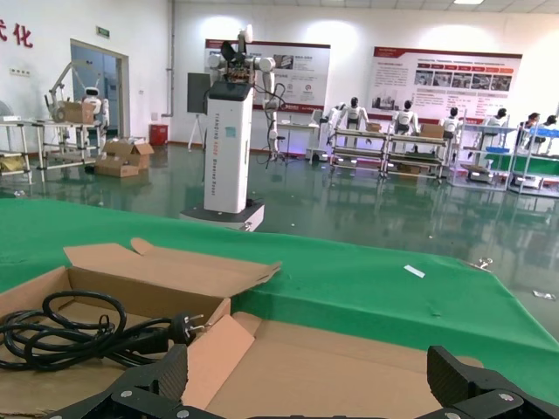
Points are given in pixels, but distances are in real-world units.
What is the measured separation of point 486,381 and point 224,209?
2.60 meters

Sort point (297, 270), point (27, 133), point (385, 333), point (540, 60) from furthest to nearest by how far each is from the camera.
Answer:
1. point (540, 60)
2. point (27, 133)
3. point (297, 270)
4. point (385, 333)

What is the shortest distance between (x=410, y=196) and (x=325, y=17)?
3.67m

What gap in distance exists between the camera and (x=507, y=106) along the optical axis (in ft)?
19.04

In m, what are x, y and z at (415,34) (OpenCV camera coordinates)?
(2.315, -3.066, 5.862)

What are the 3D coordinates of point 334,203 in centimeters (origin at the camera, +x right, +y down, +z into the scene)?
(63.0, -9.3, 410.3)

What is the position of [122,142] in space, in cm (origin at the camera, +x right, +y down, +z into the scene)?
(-227.5, -98.8, 488.1)

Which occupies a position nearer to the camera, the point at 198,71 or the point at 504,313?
the point at 504,313

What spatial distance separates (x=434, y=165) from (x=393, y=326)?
5816mm

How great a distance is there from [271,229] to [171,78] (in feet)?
16.82

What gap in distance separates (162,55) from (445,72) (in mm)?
5300

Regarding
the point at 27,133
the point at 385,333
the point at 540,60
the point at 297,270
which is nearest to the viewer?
the point at 385,333

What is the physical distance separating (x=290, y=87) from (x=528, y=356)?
6436 millimetres

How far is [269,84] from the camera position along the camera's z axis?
8.692 feet

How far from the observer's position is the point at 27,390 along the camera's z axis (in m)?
0.33

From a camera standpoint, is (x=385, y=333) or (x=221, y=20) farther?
(x=221, y=20)

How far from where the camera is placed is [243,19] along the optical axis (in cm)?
628.0

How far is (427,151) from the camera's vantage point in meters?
5.78

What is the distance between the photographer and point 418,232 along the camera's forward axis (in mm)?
3366

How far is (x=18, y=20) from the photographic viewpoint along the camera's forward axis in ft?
14.35

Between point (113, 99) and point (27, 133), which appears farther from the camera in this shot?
point (113, 99)

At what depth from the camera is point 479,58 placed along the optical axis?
226.98 inches

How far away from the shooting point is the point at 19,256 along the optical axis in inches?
24.12
